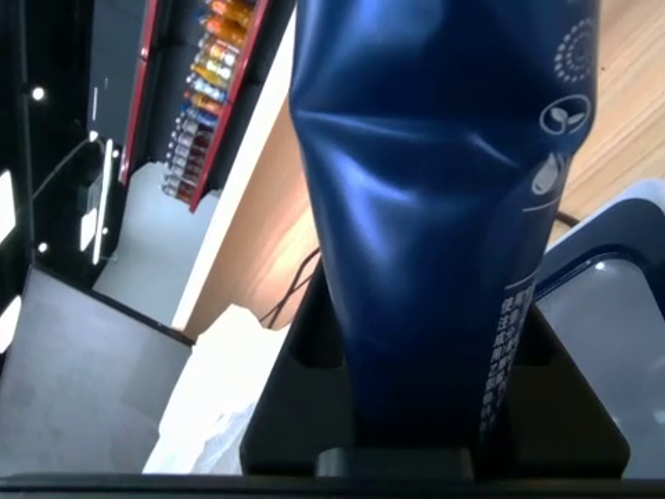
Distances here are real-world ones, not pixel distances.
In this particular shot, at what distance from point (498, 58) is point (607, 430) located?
2.26 inches

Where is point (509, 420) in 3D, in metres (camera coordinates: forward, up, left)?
(0.069, -0.027, -0.028)

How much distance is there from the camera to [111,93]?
2185 mm

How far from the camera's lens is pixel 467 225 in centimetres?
5.2

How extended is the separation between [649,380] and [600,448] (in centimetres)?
4.2

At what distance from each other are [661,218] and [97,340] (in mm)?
707

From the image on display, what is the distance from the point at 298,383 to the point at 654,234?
0.296 ft

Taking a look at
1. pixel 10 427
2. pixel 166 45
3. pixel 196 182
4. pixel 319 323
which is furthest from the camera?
pixel 196 182

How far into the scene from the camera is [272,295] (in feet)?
2.39

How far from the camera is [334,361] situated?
0.09 meters

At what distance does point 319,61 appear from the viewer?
0.167 ft

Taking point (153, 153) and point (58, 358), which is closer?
point (58, 358)

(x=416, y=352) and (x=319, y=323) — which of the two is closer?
(x=416, y=352)

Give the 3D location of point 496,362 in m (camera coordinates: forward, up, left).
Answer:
(0.064, -0.016, -0.024)

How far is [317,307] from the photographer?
94 mm

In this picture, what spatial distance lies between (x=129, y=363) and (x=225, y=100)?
1.50 meters

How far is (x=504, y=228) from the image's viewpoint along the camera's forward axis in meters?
0.05

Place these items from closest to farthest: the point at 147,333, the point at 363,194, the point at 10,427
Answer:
the point at 363,194, the point at 147,333, the point at 10,427

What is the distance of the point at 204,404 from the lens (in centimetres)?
43.5

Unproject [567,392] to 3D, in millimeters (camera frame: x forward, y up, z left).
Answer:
(72, -24, -39)

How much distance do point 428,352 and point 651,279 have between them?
0.07m

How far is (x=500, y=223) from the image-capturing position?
53mm
